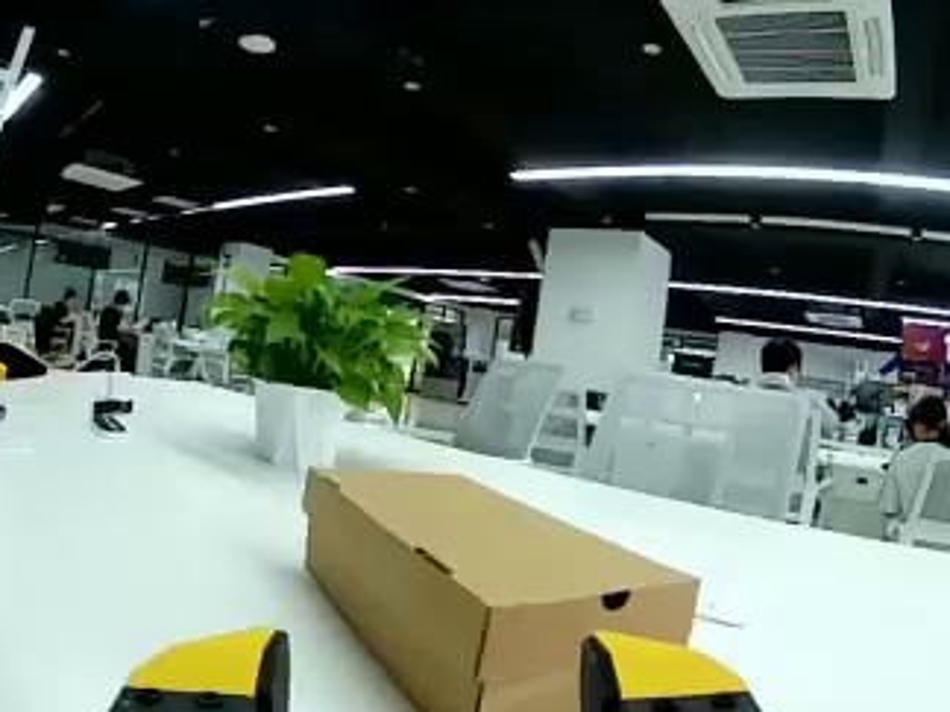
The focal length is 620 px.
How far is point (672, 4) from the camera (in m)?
2.02
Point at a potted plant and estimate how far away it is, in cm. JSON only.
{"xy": [326, 347], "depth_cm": 92.4}
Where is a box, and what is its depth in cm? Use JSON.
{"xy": [476, 596], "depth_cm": 27.4}
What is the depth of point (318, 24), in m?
3.06
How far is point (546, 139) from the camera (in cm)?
403.9
